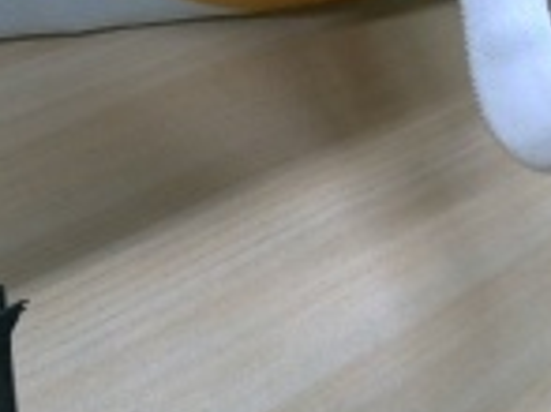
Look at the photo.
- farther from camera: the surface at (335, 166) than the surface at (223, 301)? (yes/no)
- Yes
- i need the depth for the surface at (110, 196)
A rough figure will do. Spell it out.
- Seventeen centimetres
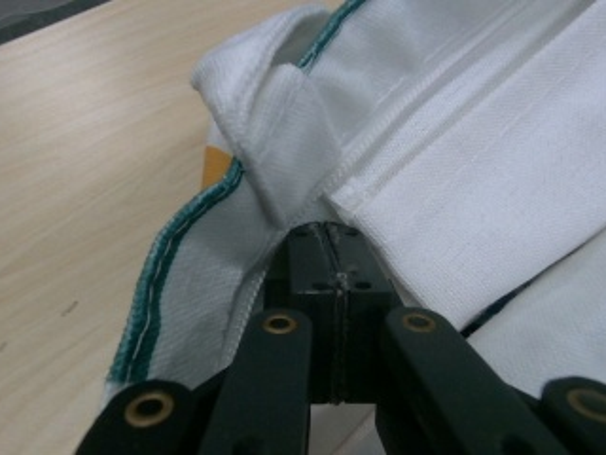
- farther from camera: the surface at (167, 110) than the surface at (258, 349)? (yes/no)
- Yes
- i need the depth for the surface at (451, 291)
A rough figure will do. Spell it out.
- Fifteen centimetres
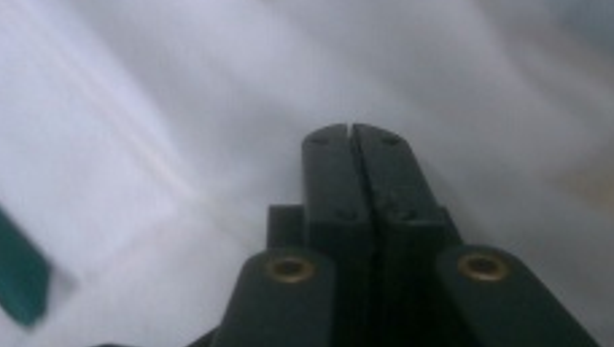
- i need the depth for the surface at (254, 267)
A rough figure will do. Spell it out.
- Seven centimetres
